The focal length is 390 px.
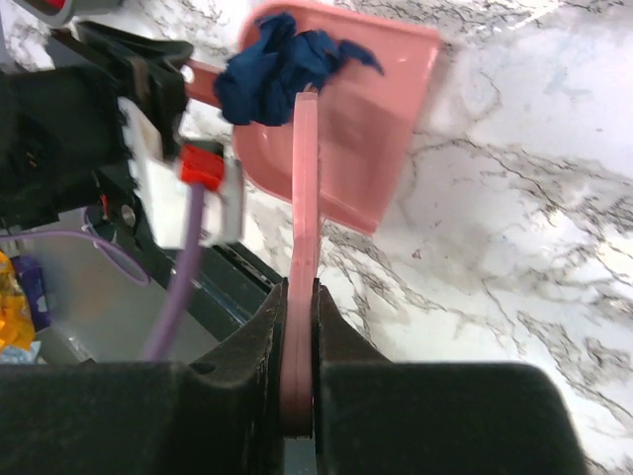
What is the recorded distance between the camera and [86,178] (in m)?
0.523

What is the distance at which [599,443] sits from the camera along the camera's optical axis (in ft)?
0.862

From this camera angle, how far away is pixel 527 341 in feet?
0.881

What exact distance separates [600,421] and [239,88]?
1.076 ft

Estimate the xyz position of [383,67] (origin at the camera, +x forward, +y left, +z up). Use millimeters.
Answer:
(256, -42, 113)

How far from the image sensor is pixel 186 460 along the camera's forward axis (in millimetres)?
40

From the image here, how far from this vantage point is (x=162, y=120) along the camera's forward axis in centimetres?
20.7

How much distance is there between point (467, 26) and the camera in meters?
0.227

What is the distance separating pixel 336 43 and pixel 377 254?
160 millimetres

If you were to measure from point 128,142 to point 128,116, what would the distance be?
16 millimetres

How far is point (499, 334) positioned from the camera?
0.279 metres

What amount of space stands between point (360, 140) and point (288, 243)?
0.131 meters

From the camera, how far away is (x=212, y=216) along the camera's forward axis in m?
0.190

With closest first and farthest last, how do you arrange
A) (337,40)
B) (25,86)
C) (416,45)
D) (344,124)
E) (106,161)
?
(25,86) → (106,161) → (416,45) → (337,40) → (344,124)

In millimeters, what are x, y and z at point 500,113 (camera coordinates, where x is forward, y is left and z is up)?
(232, -109, 76)

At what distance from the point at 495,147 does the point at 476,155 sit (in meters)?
0.012

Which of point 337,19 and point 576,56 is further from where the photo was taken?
point 337,19

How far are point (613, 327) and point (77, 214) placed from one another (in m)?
0.694

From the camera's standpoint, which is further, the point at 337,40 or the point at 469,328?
the point at 469,328

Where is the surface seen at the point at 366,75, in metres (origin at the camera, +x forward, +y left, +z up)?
(0.263, -0.032, 0.111)

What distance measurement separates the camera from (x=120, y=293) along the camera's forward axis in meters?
0.631

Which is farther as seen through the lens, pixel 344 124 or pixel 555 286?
pixel 344 124

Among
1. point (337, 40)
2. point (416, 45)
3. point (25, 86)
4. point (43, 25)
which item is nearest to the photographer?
point (25, 86)
